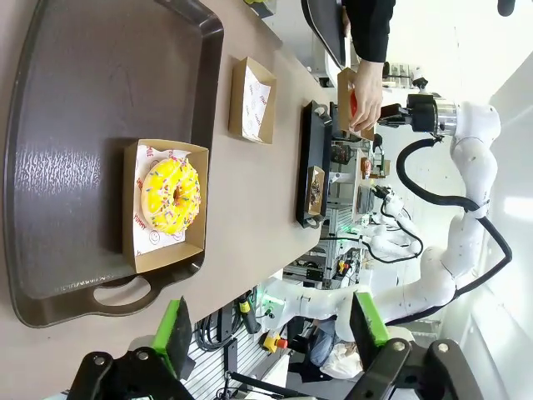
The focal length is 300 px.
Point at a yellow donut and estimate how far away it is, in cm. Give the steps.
Position in the image: (171, 187)
Edges: (170, 158), (170, 233)
Size in pixels = 233 - 158 = 75 px
Real size ≈ 9.0 cm
Distance = focal length * real size / size in pixels = 300 * 9.0 / 75 = 36.0 cm
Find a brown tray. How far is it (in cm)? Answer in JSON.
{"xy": [115, 72], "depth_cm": 27.9}
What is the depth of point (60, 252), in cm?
24.6
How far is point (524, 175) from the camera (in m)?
2.32
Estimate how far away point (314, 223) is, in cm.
102.5
